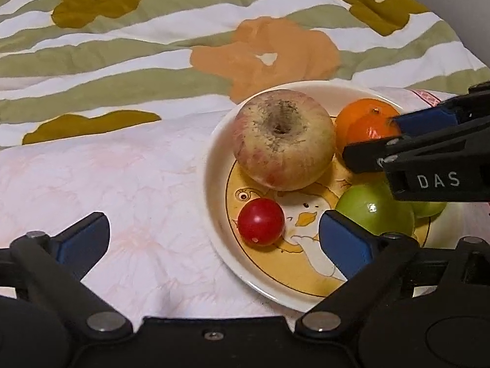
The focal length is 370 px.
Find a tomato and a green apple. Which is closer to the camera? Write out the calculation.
Tomato: at (261, 220), depth ~ 22.9 cm
Green apple: at (375, 210), depth ~ 20.0 cm
Compare the depths: 20.0 < 22.9
Closer to the camera: green apple
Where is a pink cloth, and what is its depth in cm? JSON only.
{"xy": [99, 176], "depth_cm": 29.8}
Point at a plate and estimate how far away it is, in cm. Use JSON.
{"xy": [221, 137], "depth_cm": 27.5}
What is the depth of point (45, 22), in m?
0.81
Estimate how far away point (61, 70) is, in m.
0.70
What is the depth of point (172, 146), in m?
0.32
